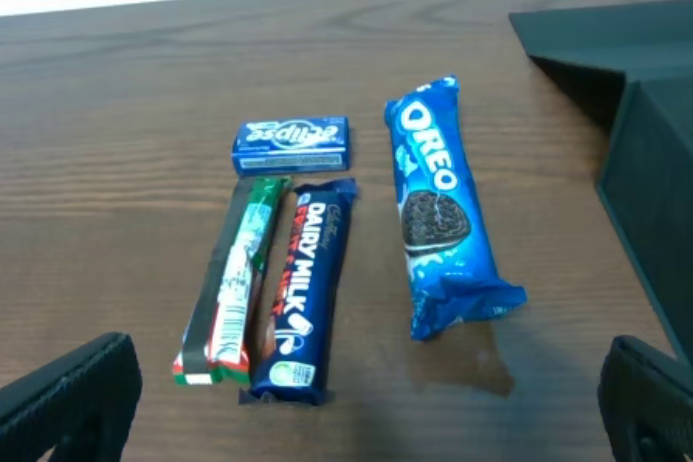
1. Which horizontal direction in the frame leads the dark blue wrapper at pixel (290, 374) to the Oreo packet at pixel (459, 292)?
right
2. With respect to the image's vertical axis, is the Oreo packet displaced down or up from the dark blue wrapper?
up
